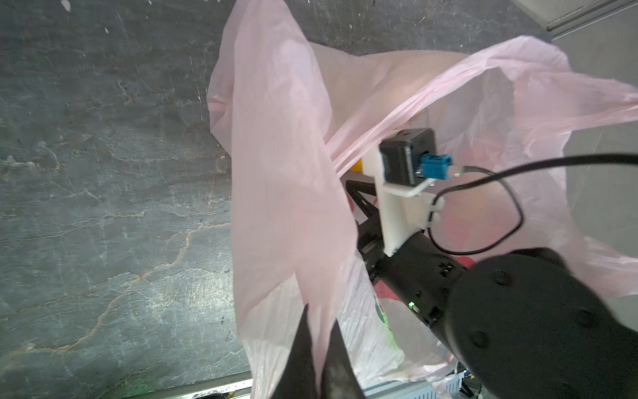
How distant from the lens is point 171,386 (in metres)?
0.261

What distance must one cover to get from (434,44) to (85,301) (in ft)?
2.056

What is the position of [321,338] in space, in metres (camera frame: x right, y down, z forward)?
(0.001, 0.043, 0.069)

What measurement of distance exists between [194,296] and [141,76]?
0.242 m

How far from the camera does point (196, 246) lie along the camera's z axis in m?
0.269

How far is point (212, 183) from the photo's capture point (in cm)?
27.5

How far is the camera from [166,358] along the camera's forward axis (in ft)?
0.849

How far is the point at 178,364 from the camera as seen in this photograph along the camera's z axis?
26.3cm

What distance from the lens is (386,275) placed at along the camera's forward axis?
0.646 ft

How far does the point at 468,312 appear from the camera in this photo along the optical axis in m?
0.099

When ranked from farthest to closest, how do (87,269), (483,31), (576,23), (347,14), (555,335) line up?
(576,23) → (483,31) → (347,14) → (87,269) → (555,335)

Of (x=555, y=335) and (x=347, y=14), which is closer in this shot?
(x=555, y=335)

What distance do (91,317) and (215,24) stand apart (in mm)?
334

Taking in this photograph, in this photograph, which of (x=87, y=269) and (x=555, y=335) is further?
(x=87, y=269)

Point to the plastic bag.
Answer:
(285, 172)

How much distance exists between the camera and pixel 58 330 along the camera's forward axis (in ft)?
0.725

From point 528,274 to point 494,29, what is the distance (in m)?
0.640

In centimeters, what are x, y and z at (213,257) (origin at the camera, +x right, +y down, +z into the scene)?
(-13.1, 7.9, 27.7)
